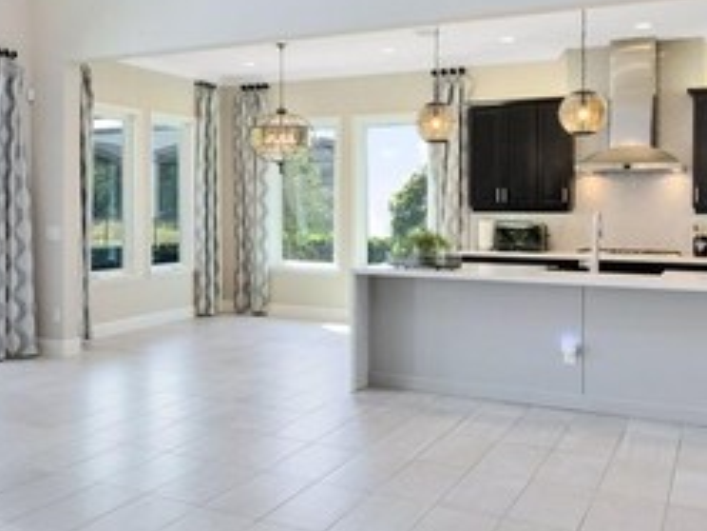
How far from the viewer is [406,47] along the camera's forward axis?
8.65 meters

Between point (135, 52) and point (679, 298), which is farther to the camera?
point (135, 52)

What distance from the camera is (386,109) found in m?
10.3

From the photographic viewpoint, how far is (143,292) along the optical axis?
967 centimetres

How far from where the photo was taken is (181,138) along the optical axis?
34.0 feet

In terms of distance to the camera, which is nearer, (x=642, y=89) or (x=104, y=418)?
(x=104, y=418)

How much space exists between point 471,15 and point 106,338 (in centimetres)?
526

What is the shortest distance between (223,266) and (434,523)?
7.34 metres

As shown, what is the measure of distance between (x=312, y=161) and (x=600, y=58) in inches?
143

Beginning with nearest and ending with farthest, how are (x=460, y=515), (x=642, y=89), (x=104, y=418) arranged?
(x=460, y=515) < (x=104, y=418) < (x=642, y=89)

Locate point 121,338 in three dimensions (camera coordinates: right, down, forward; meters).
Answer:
(-2.60, 0.80, 8.82)

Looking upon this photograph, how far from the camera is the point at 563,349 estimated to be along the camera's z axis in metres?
6.17

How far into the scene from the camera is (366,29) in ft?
20.5

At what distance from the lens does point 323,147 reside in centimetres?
1069

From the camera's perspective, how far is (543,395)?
6.28 metres

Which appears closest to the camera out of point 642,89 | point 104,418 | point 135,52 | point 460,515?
point 460,515

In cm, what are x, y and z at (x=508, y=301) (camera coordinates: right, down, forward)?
(108, 24, 635)

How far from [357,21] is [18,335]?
166 inches

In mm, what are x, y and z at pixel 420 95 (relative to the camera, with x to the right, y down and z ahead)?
(746, -2086, 10096)

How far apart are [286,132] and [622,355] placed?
3765 mm

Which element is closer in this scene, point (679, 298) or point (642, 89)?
point (679, 298)

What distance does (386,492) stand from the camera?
4.34 metres

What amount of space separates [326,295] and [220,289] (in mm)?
1406
